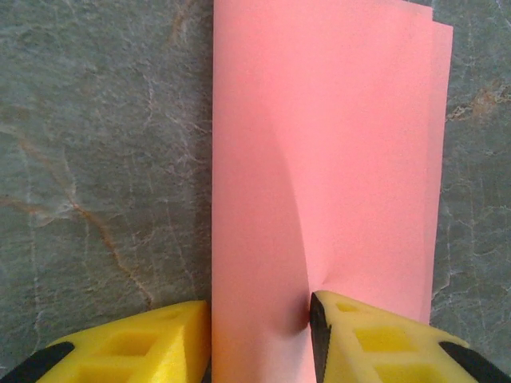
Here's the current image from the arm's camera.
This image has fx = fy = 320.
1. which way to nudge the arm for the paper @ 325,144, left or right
The answer is right.
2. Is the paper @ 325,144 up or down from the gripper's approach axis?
Move the gripper up.
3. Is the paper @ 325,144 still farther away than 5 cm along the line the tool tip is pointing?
No
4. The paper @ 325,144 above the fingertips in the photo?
Yes.
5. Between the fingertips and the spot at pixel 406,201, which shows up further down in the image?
The fingertips are further down in the image.
